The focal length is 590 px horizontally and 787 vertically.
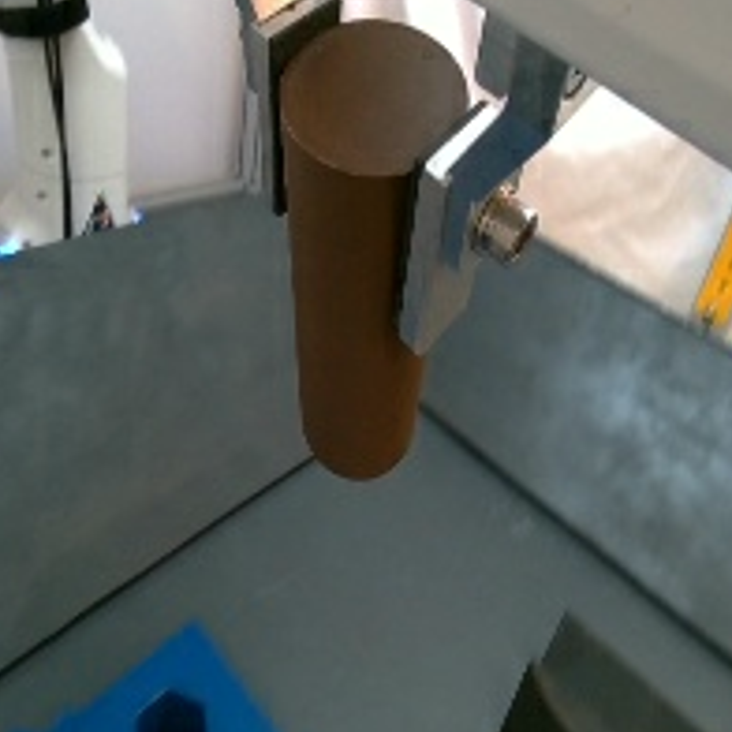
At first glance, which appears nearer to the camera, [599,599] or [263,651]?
[263,651]

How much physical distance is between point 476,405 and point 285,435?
22.8 cm

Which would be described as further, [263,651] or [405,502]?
[405,502]

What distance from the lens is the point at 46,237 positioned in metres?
0.57

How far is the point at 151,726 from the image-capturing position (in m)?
0.34

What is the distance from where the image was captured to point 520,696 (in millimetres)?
402

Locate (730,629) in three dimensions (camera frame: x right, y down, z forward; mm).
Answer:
(322, 175, 541)

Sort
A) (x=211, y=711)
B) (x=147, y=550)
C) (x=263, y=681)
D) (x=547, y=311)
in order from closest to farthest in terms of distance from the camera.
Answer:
1. (x=211, y=711)
2. (x=263, y=681)
3. (x=147, y=550)
4. (x=547, y=311)

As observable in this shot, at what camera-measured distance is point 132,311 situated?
470 millimetres

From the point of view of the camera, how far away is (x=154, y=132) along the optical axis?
0.95 metres

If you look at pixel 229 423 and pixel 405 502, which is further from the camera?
pixel 405 502

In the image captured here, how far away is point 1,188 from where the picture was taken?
2.832 feet

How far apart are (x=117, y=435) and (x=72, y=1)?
28.2 centimetres

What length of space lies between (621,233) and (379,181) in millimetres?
700

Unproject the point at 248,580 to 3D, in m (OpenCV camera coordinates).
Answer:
(-0.097, 0.133, 0.476)

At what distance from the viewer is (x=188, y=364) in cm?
50.0

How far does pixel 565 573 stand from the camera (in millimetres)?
571

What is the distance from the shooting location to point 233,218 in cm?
55.6

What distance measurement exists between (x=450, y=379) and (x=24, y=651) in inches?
18.59

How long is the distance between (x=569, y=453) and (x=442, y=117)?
1.797 feet

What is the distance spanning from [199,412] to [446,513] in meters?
0.25

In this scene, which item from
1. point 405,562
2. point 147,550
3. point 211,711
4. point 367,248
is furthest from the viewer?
point 405,562

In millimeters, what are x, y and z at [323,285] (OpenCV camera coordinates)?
(-11, -15, 143)
